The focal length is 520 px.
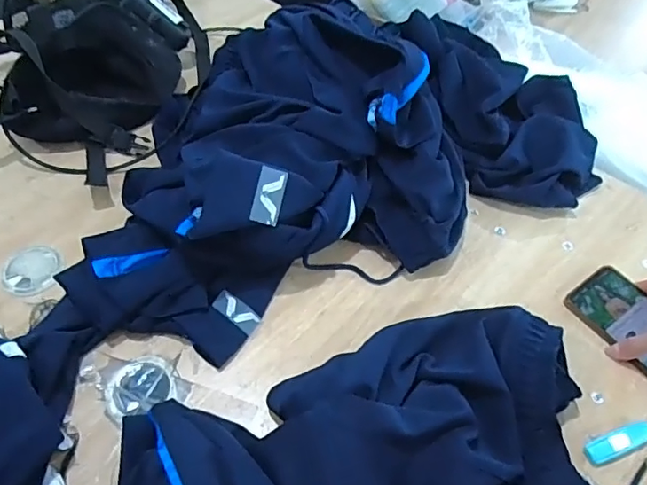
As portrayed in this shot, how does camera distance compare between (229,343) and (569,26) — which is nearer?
(229,343)

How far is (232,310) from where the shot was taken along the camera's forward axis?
21.10 inches

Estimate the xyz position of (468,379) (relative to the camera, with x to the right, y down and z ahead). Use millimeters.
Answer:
(128, 122, 470)

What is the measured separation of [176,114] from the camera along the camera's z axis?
2.182 feet

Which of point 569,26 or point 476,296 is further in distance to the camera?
point 569,26

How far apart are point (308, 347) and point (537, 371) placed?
213 mm

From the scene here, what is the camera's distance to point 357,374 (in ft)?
1.493

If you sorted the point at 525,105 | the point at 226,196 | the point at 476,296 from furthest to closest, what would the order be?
1. the point at 525,105
2. the point at 476,296
3. the point at 226,196

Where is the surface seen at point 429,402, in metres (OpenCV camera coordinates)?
(0.089, 0.135, 0.443)

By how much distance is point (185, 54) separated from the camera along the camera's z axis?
80.3 cm

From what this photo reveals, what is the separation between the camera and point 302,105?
1.851 feet

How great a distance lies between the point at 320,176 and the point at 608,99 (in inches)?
21.58

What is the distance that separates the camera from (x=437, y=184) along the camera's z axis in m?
0.583

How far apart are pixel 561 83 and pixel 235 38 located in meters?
0.438

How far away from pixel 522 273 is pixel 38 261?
0.541 m

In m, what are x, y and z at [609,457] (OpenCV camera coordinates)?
(0.249, 0.188, 0.465)

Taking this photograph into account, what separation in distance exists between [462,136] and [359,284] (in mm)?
251

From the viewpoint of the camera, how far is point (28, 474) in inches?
16.32

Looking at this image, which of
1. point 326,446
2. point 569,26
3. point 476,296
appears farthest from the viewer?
point 569,26

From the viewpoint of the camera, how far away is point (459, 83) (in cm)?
69.8

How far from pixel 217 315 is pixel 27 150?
1.189 ft

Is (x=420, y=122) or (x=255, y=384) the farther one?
(x=420, y=122)

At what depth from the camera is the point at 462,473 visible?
404 millimetres
